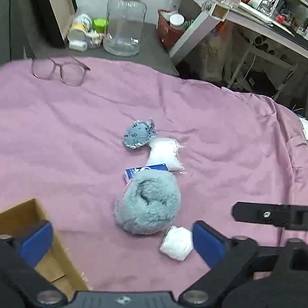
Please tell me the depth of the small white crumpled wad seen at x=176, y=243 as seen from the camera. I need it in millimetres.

328 millimetres.

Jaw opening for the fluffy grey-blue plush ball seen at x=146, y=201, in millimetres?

75 millimetres.

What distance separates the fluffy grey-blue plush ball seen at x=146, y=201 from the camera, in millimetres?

330 millimetres.

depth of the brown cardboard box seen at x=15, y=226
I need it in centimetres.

27.1 centimetres.

